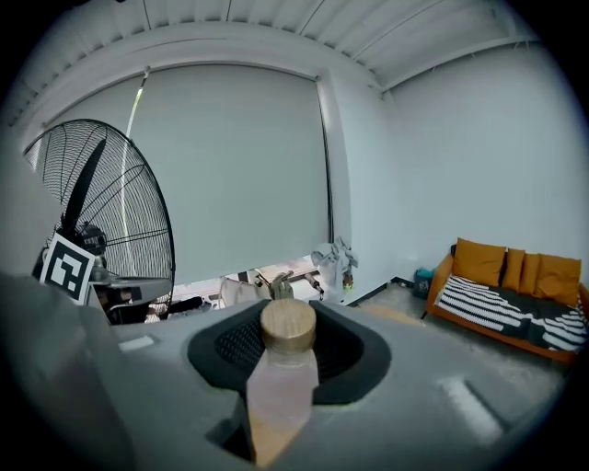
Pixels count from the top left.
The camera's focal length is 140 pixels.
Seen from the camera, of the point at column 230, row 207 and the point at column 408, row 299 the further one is the point at column 408, row 299.
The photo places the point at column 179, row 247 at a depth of 33 in.
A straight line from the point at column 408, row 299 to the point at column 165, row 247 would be 81 in long.
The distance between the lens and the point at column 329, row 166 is 49 in.
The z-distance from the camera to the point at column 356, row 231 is 46 in.
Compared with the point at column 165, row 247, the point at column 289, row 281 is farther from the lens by 39 in.
